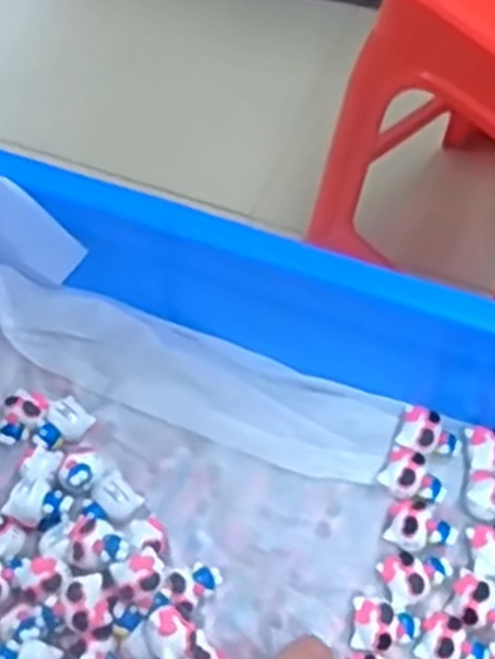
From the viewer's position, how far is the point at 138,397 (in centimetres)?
52.4

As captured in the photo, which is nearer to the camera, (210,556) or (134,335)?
(210,556)

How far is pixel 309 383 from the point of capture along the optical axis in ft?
1.722

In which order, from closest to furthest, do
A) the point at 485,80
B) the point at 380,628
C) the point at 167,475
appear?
1. the point at 380,628
2. the point at 167,475
3. the point at 485,80

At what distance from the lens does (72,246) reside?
1.662 feet

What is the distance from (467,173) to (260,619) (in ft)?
2.917

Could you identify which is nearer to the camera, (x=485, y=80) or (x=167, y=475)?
(x=167, y=475)

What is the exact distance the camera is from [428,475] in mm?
489

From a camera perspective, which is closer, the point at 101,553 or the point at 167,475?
the point at 101,553

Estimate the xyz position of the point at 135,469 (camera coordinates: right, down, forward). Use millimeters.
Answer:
(-64, 80, 508)

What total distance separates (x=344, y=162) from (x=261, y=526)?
0.591 meters

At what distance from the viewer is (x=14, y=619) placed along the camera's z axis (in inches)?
17.59

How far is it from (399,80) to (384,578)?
53.5cm

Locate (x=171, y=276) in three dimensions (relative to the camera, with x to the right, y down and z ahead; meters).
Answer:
(-0.044, -0.031, 0.518)

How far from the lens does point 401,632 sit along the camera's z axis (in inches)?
17.93

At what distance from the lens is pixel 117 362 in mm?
536

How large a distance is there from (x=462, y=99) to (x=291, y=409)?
0.431 metres

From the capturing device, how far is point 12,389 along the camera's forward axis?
530 mm

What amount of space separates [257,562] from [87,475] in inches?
4.00

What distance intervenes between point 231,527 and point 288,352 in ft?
0.352

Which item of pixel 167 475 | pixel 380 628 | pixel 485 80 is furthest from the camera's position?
pixel 485 80

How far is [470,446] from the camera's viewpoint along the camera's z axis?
493mm

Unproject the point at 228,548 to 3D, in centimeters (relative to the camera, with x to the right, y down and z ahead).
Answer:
(-1.0, 11.7, 48.0)
